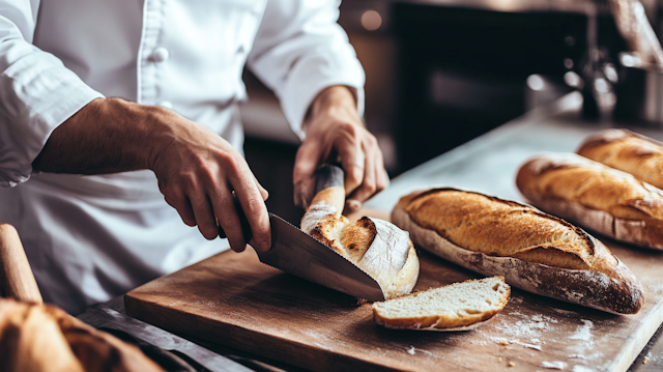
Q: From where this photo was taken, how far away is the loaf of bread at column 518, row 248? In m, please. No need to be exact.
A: 0.74 metres
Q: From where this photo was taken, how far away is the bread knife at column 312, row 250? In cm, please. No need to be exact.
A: 71 centimetres
